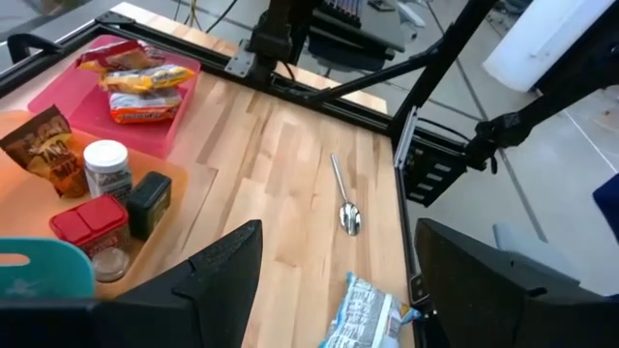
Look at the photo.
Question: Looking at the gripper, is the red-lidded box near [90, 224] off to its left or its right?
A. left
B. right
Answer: A

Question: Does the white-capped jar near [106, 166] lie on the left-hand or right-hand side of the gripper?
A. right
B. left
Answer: B

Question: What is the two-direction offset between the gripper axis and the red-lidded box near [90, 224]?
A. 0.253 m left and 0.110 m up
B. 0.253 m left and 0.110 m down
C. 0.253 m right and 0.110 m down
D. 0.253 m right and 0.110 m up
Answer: B

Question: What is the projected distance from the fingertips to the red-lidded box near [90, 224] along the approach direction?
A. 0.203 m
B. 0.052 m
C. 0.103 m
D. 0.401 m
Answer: A

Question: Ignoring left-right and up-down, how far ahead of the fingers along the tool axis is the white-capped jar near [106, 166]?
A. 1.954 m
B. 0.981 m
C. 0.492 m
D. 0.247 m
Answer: D

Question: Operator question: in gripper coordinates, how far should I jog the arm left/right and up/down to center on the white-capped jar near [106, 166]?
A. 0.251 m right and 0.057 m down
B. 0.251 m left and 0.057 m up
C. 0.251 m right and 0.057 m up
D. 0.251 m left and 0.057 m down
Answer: D

